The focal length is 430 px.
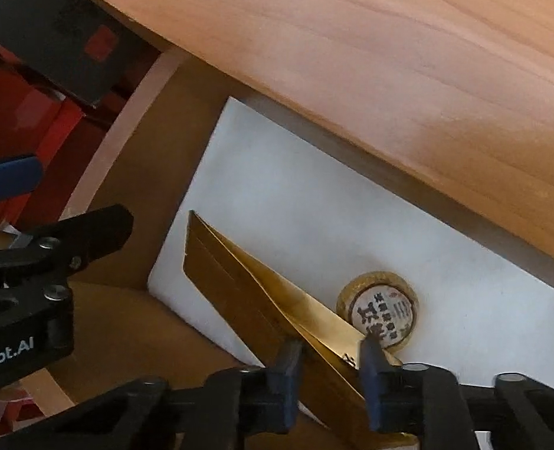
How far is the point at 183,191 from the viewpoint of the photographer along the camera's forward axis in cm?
23.8

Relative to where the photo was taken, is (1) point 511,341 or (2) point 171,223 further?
(2) point 171,223

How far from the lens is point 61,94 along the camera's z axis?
31.0cm

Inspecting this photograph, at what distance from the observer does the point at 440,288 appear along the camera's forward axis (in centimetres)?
19.8

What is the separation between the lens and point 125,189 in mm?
203

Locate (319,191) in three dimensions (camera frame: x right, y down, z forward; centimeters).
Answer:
(2.1, -1.7, 21.9)

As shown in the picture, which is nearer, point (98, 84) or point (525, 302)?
point (525, 302)

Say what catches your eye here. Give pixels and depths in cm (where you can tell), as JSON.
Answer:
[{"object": "gold packet", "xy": [268, 296]}, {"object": "open drawer", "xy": [533, 318], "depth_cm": 17.8}, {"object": "round gold-rimmed label", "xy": [383, 312]}]

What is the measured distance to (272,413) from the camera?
0.09 m

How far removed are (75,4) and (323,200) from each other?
0.21 meters

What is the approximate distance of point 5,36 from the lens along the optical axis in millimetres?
221

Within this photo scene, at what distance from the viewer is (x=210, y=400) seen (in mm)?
81

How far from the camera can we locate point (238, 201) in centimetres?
23.2

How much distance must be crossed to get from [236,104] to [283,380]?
0.17 metres

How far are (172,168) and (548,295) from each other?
194mm

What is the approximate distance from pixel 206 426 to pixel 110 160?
0.15 meters

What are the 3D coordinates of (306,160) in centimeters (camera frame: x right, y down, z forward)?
(1.4, -3.2, 22.0)

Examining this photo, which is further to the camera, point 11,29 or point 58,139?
point 58,139
